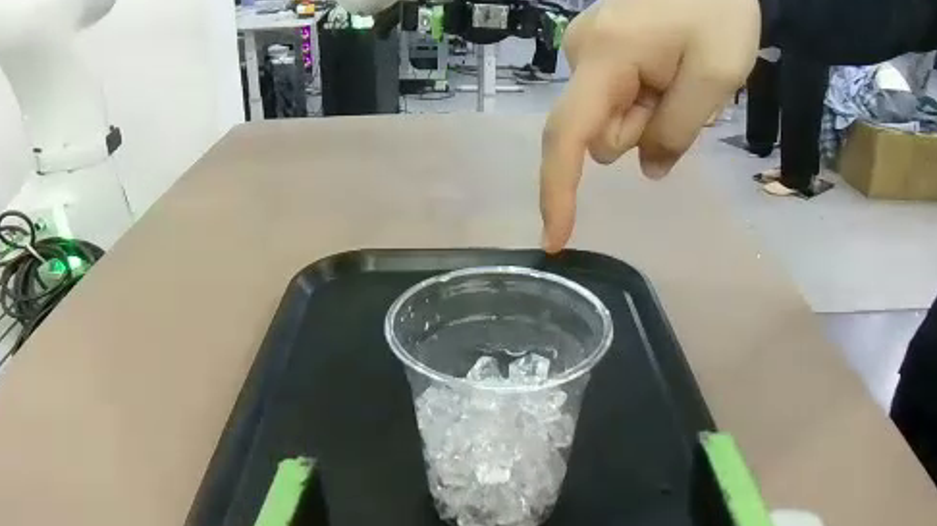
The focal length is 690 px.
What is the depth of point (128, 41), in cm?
167.3
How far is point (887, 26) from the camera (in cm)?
31.8
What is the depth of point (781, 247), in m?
2.573
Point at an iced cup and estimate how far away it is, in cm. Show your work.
Location: (498, 345)
Endpoints: (481, 269), (551, 514)
Size in pixels = √((551 − 481)² + (514 − 269)²) = 255 px
Actual size ≈ 11.7 cm
Depth = focal length × actual size ÷ size in pixels = 690 × 11.7 ÷ 255 = 31.7 cm
